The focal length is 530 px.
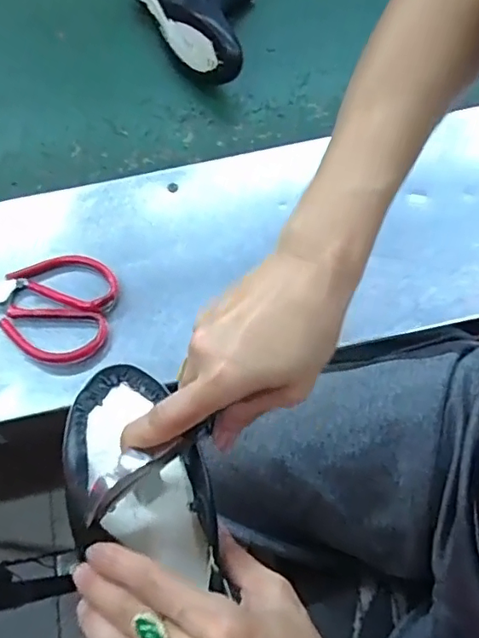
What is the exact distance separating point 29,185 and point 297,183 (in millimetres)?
300

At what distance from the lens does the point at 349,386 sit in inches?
18.49

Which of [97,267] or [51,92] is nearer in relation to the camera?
[97,267]

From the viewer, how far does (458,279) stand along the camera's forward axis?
0.51 meters

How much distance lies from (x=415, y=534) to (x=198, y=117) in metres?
0.48

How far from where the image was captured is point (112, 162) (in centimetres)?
58.9

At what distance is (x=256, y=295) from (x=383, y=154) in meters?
0.10

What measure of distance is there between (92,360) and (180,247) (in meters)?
0.14

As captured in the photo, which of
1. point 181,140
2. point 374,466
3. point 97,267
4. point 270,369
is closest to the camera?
point 270,369

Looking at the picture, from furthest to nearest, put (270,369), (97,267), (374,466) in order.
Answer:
(97,267) > (374,466) > (270,369)

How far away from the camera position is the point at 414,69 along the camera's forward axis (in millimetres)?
267

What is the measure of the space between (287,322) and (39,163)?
451 mm

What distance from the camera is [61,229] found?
51.9 centimetres

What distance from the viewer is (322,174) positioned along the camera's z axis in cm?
29.3

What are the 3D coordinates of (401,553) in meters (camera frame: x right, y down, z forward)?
(0.130, 0.188, 0.471)

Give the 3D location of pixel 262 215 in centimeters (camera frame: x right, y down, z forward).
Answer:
(2.4, -10.7, 53.7)

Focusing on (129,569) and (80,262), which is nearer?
(129,569)

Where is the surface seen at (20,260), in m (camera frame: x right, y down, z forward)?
(-0.217, -0.059, 0.508)

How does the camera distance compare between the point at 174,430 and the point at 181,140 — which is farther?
the point at 181,140

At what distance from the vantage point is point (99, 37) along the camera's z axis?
0.67 meters

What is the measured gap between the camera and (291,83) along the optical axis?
0.64m

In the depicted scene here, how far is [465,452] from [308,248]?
25.9 cm

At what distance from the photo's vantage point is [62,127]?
2.015ft
